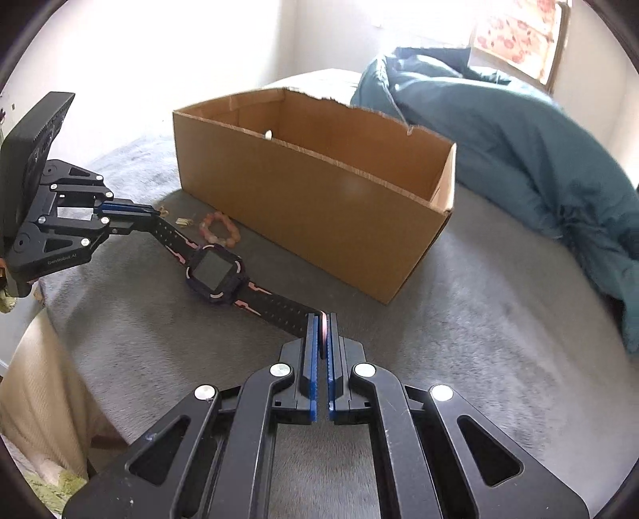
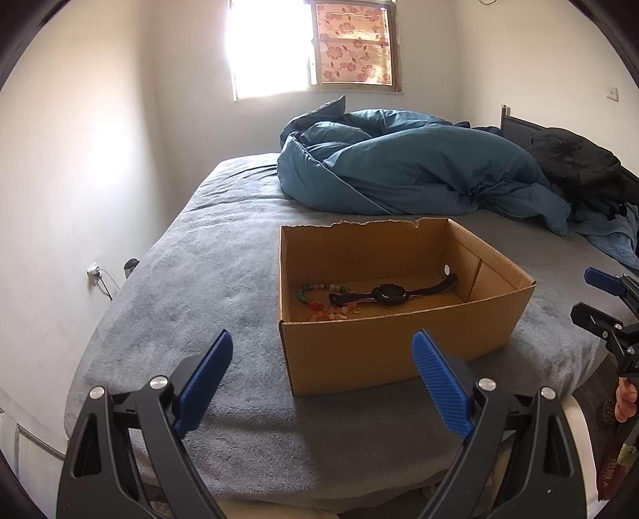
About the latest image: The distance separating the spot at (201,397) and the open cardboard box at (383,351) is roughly 6.7 inches.
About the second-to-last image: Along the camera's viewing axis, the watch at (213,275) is 6.9 inches out.
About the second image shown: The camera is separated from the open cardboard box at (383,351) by 8.2 inches.
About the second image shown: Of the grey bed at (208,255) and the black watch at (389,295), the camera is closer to the black watch.
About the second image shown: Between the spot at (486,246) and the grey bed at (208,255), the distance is 20.5 inches.
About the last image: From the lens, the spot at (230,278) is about 16.6 inches away.
